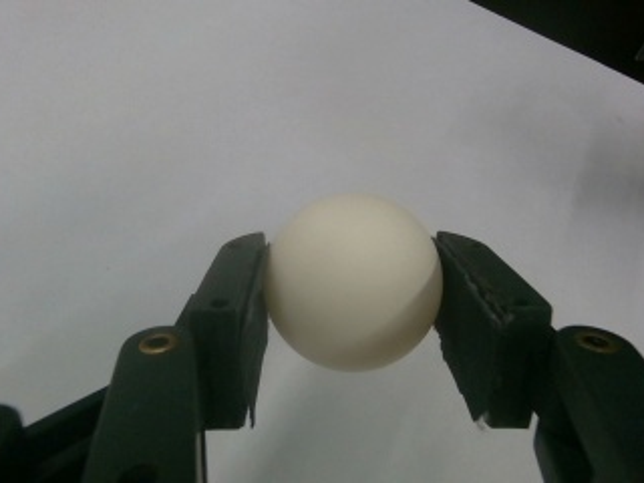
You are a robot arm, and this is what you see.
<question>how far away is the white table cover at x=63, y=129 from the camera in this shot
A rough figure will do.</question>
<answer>Approximately 22 cm</answer>
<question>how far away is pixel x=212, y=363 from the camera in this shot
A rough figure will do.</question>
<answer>Approximately 7 cm</answer>
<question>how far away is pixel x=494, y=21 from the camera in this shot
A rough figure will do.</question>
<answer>Approximately 41 cm</answer>
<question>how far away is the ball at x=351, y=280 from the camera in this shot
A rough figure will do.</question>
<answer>Approximately 8 cm</answer>
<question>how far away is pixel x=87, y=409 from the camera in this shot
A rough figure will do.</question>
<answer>Approximately 6 cm</answer>
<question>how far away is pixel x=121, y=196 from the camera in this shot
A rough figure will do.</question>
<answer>Approximately 20 cm</answer>
